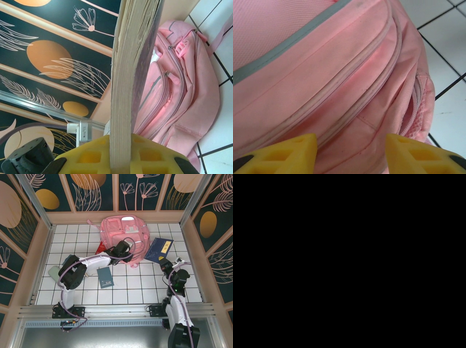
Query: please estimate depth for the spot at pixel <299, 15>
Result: ~0.134 m
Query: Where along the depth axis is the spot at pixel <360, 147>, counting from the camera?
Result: ~0.121 m
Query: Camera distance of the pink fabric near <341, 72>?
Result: ~0.120 m
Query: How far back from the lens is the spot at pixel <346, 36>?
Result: ~0.130 m
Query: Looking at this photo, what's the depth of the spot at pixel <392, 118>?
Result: ~0.122 m
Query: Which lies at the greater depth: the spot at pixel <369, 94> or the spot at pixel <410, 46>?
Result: the spot at pixel <410, 46>
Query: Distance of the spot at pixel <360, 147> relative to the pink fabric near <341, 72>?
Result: ~0.064 m
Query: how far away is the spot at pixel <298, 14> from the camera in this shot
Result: ~0.134 m
